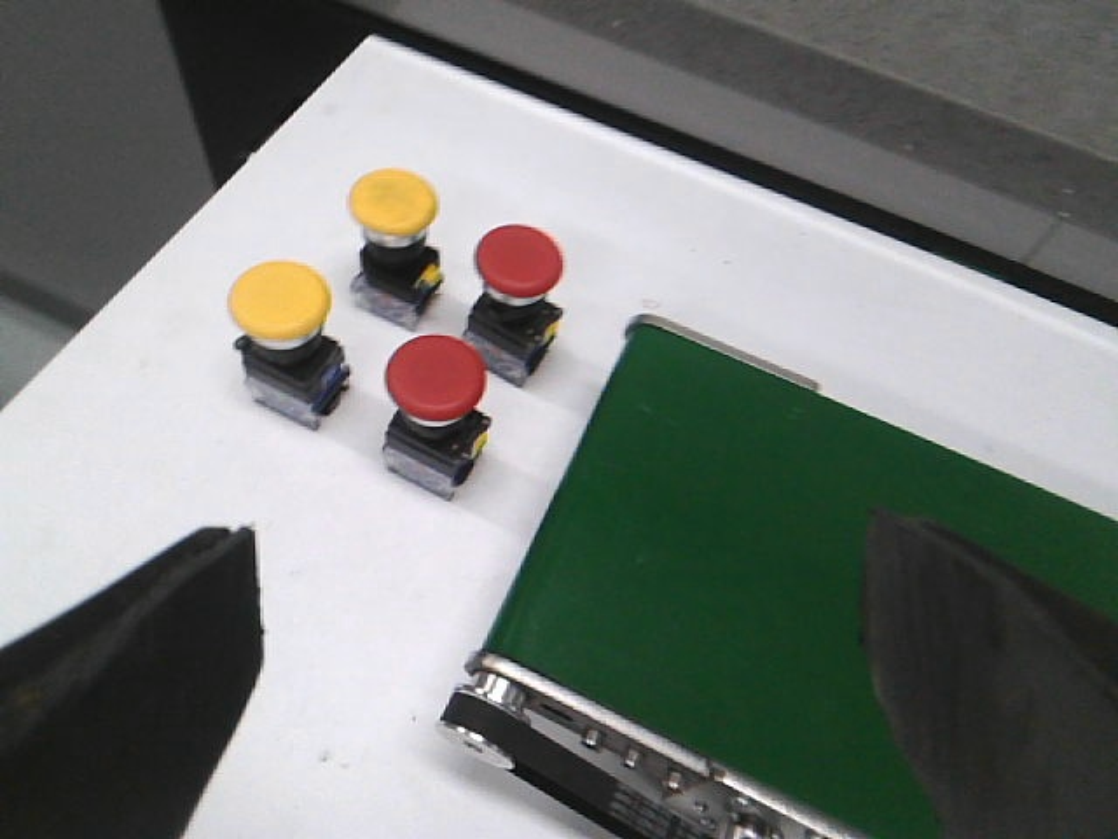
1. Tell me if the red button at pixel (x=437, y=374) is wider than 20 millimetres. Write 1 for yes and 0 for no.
1
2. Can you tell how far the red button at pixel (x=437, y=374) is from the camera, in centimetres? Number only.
32
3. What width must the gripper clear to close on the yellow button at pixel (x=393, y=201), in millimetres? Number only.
37
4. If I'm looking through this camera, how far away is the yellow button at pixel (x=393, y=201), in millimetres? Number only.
366
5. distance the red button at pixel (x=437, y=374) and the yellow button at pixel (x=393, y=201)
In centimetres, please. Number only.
9
